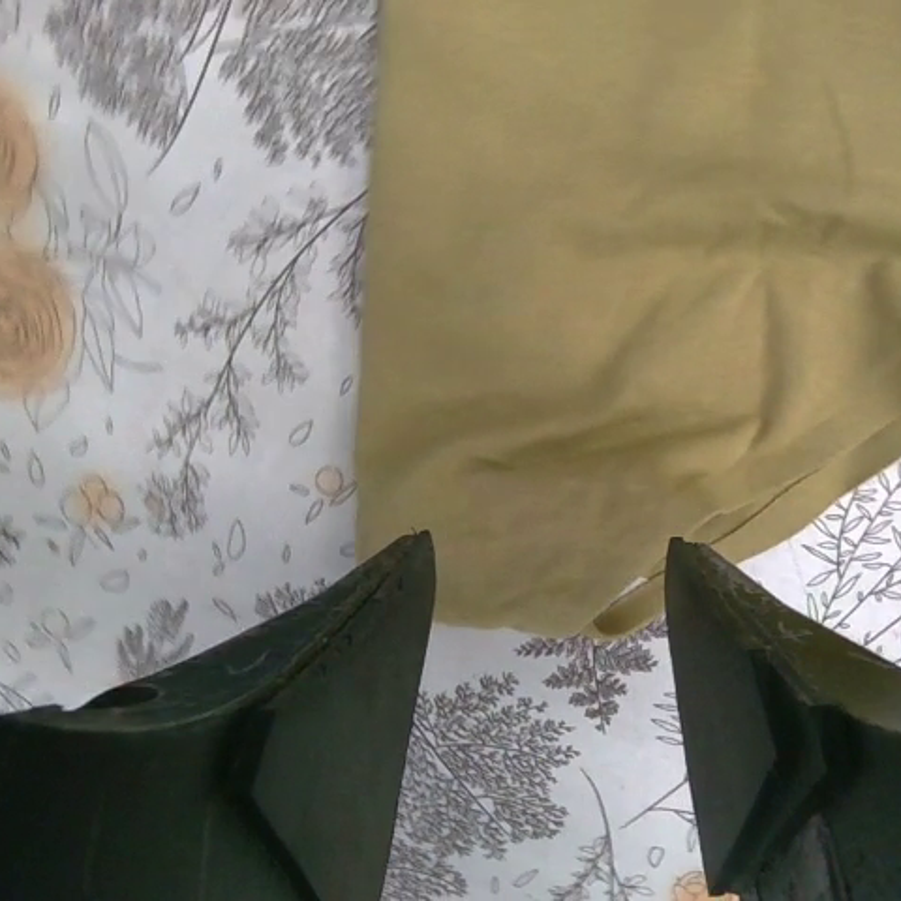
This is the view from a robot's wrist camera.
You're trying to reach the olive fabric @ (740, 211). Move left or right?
right

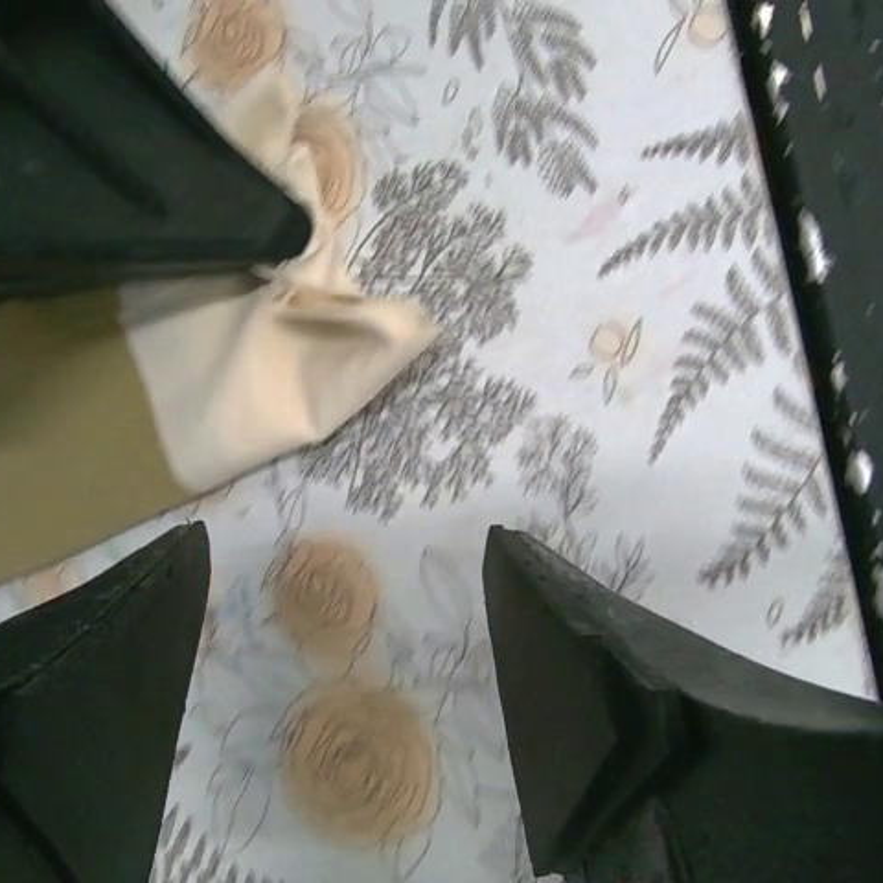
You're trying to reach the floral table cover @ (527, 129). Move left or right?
right

